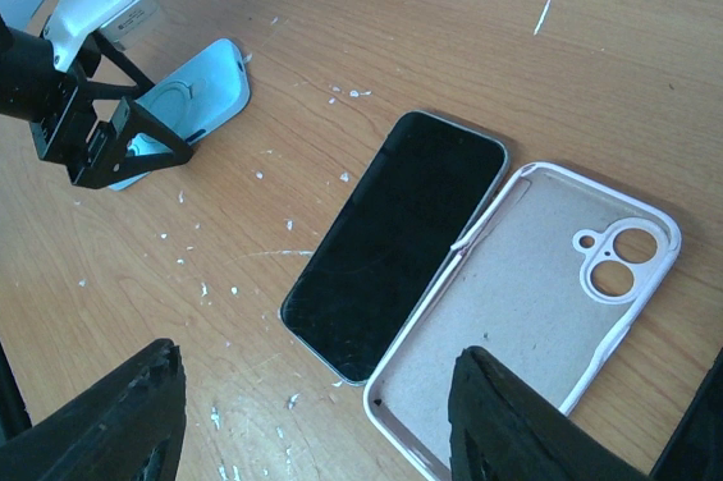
If you measured from the camera, would the empty pink case at (518,310) or the bare black phone at (397,233) be closer?
The empty pink case

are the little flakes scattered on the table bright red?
no, they're white

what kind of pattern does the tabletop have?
wood grain

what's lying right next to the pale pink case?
a phone with a dark screen

